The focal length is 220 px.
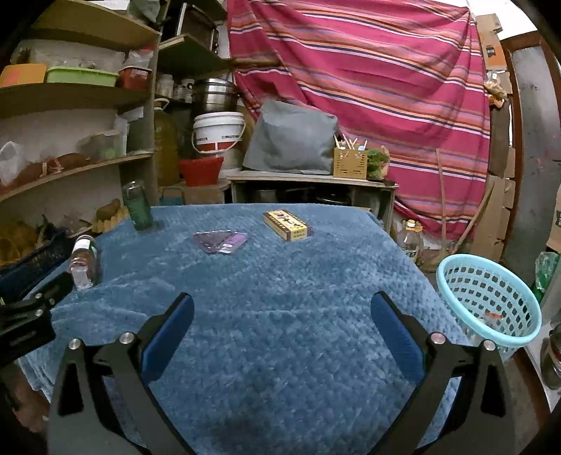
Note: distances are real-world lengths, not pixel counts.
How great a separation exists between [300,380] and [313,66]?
1.424 m

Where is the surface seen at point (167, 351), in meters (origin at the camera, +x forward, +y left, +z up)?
(0.071, 0.048, -0.051)

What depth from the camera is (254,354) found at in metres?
0.182

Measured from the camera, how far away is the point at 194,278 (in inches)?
12.02

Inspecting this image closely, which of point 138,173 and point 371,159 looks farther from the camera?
point 371,159

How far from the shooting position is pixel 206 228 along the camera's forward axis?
0.492 m

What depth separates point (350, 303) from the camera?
9.74 inches

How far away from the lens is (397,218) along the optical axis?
4.293ft

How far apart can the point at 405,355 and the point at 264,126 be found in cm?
111.0

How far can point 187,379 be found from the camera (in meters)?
0.145

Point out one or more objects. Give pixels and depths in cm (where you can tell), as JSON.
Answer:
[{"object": "light blue basket", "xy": [487, 300]}, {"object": "bottle", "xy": [410, 241], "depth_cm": 110.8}, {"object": "jar", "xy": [83, 261]}]

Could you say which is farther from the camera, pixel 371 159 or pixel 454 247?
pixel 454 247

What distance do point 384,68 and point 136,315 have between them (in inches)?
60.19

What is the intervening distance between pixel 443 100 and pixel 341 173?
3.382ft

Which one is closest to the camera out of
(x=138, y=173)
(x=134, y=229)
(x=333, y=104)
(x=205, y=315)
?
(x=205, y=315)

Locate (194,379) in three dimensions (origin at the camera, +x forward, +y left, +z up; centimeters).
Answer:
(14.7, 7.8, -13.3)

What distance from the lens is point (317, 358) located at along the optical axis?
175mm

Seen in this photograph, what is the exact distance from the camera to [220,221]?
20.48 inches
